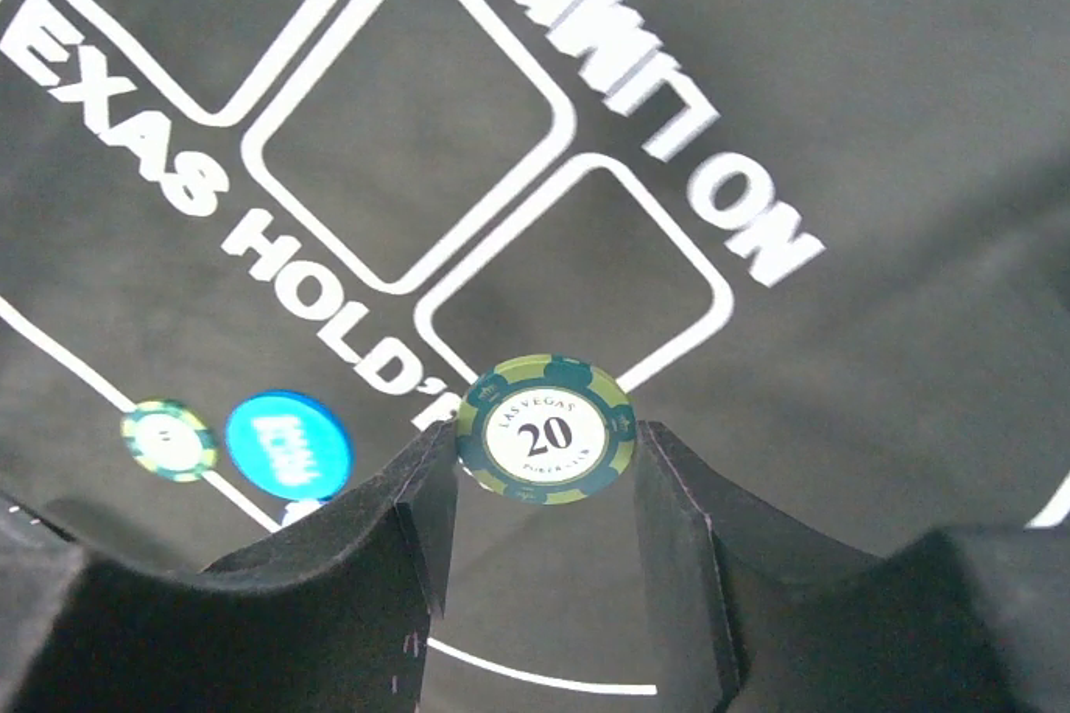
**How wide do my fingers need to spread to hold the green poker chip located at x=544, y=421? I need it in meters. Just the number.**
0.038

**What's the as-the-crow-flies distance from the green poker chip located at x=544, y=421 to the blue disc located at x=287, y=439? I need it in meters. Just the number.**
0.169

**Need the farther of the green poker chip located at x=544, y=421 and the blue disc located at x=287, y=439 from the camera.**
blue disc

